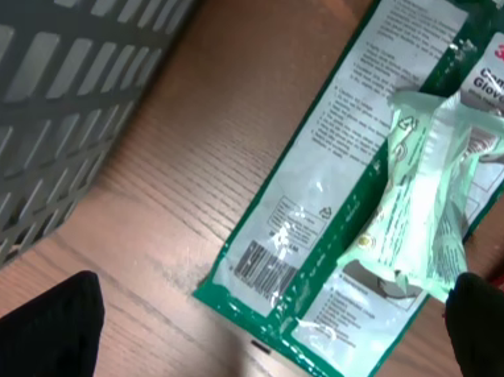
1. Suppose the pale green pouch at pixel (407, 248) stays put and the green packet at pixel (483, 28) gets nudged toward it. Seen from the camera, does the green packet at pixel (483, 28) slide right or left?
left
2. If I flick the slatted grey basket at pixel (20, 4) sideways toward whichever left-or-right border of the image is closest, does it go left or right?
left
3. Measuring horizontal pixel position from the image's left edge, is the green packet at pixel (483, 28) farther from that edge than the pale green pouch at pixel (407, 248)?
yes
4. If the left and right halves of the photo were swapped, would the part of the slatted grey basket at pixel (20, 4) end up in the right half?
yes
